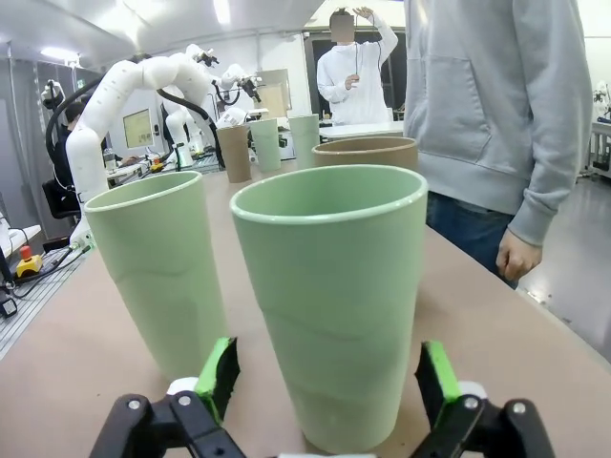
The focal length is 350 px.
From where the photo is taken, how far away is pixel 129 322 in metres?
0.363

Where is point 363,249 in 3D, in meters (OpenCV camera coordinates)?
(0.020, 0.004, 0.118)

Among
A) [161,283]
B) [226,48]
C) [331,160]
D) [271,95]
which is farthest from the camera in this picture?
[226,48]

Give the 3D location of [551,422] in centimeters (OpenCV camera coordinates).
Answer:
(17.1, 12.8, 17.2)

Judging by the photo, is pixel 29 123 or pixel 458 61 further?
pixel 29 123

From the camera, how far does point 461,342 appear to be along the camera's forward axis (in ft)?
0.892

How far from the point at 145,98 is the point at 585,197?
15.875 ft

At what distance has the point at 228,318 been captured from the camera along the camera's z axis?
14.03 inches

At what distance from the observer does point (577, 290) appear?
1584mm

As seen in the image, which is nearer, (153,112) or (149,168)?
(149,168)

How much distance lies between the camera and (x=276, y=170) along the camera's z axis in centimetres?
105.2

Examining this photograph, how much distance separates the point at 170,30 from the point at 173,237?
5559mm

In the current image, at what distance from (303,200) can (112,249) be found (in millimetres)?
127

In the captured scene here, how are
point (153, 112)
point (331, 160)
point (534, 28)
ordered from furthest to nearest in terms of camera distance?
point (153, 112), point (534, 28), point (331, 160)

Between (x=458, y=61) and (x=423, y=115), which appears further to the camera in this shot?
(x=423, y=115)

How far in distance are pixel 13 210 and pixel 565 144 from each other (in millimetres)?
4677

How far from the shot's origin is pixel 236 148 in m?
0.930

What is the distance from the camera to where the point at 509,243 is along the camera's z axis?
55.9 centimetres

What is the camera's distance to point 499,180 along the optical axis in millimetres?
537

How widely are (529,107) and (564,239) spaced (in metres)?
2.357

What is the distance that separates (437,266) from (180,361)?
0.306 metres

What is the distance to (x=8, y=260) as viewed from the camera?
82.8 cm

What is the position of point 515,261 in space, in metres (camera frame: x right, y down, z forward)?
(0.385, 0.041, 0.552)
